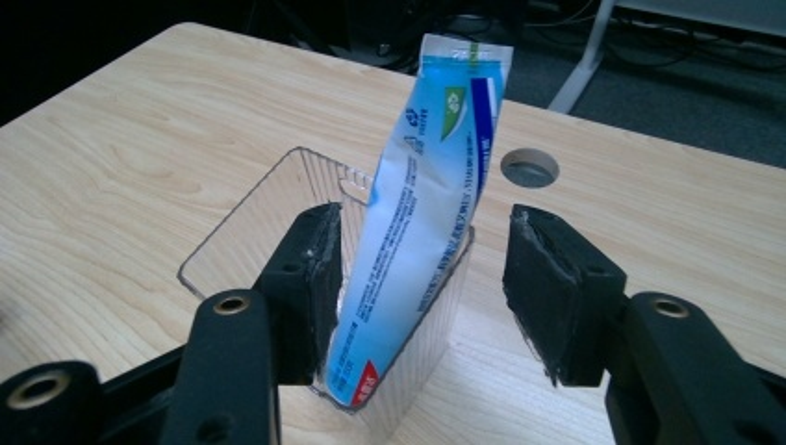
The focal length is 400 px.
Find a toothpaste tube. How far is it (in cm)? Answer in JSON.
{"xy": [432, 169], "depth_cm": 13.9}
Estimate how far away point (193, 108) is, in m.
0.450
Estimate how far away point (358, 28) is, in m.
1.591
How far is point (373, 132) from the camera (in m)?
0.401
